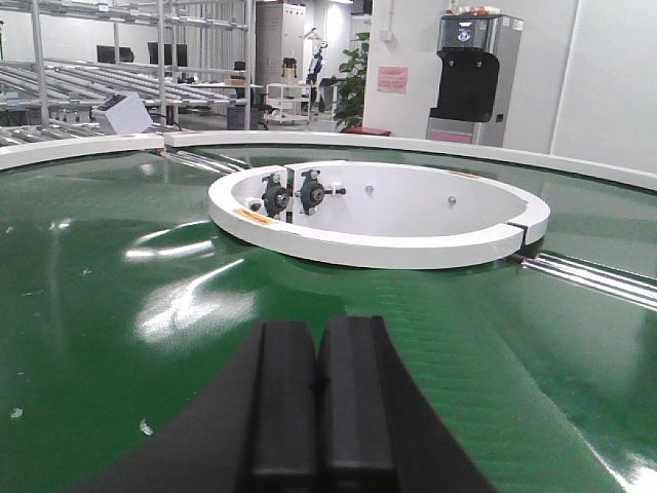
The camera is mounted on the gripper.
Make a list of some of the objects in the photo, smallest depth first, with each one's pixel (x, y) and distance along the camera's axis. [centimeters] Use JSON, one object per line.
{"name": "metal rail", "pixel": [641, 291], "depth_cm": 63.9}
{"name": "black round mechanical part", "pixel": [276, 198], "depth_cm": 102.2}
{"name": "black round mechanical part", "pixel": [316, 195], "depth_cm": 110.2}
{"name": "metal rail", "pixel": [183, 157], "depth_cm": 131.2}
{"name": "white box", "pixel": [124, 113], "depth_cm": 170.7}

